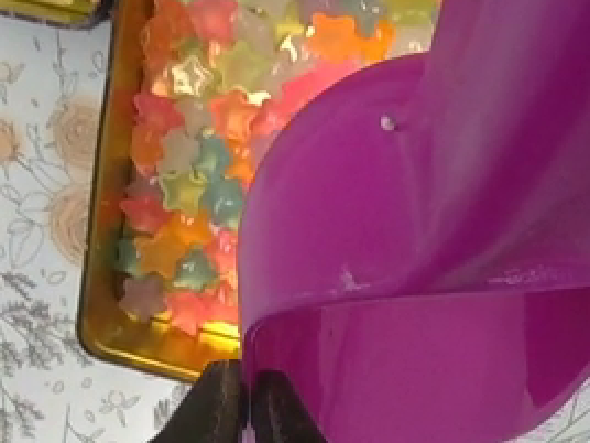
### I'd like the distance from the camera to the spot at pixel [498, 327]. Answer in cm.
15.1 centimeters

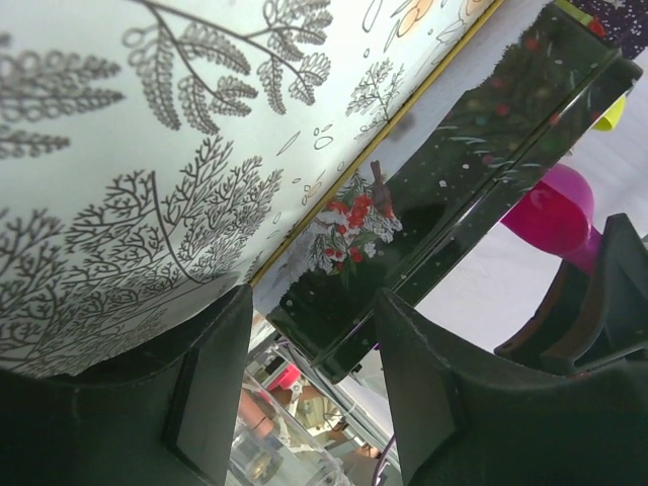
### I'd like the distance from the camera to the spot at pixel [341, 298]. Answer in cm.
15.6 centimeters

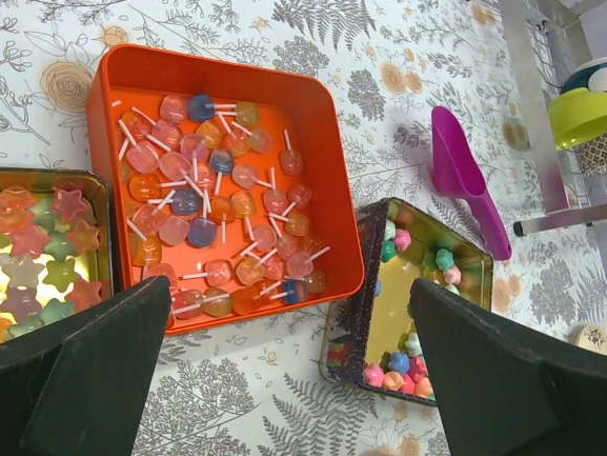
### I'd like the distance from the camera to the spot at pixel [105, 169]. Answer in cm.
25.4 centimeters

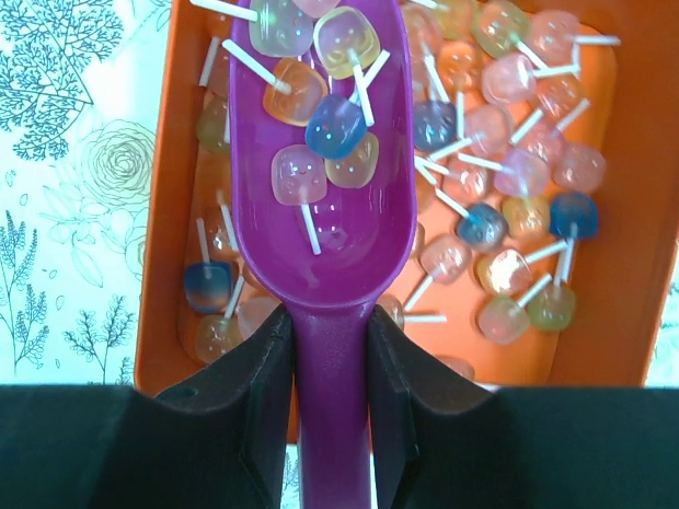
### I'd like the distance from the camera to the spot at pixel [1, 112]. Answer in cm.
18.1 centimeters

